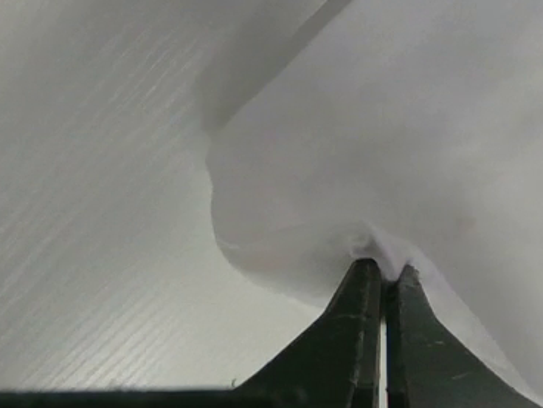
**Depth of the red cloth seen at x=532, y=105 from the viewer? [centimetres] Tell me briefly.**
This photo doesn't show any red cloth.

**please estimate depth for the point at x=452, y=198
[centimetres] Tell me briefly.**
It's roughly 20.3cm from the lens.

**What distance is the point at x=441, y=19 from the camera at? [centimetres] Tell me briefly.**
Approximately 17.1cm.

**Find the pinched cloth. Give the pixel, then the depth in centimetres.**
x=335, y=228, 20.4cm

